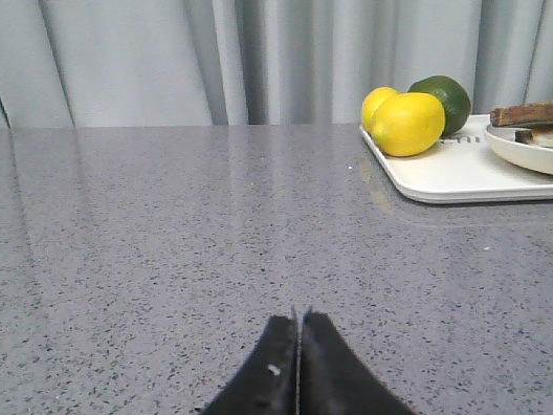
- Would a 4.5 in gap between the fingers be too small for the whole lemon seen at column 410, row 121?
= No
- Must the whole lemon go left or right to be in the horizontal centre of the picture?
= left
